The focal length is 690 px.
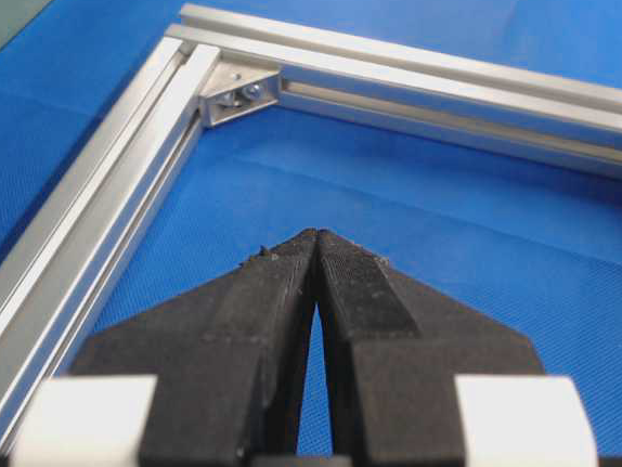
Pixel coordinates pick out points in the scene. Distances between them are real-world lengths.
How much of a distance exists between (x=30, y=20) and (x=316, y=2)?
15.8cm

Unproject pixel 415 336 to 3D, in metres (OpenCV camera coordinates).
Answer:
(0.012, 0.012, 0.078)

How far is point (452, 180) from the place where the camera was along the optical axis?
12.07 inches

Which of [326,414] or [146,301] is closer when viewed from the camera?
[326,414]

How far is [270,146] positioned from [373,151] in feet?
0.15

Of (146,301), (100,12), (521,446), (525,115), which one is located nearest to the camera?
(521,446)

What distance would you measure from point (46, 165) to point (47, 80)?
0.06 m

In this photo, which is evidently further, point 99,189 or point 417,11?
point 417,11

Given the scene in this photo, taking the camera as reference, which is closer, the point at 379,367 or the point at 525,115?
the point at 379,367

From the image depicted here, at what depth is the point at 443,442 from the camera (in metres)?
0.06

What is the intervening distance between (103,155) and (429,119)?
0.475ft

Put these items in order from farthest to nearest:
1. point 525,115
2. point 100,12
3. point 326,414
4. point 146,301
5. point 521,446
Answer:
point 100,12, point 525,115, point 146,301, point 326,414, point 521,446

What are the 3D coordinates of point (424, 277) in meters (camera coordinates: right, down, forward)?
(0.045, 0.018, 0.273)

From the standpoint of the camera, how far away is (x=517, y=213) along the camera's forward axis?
11.64 inches

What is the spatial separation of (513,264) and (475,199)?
0.04m

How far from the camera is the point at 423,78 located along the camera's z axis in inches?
12.21

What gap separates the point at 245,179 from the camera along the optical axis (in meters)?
0.30

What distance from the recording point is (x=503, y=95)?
30.4cm

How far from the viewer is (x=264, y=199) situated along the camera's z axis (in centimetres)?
29.5

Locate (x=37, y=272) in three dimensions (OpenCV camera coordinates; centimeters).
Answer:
(-9.6, 1.4, 24.0)

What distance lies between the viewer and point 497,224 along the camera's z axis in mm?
291

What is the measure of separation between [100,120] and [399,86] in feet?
0.46

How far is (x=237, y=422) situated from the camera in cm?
6.3
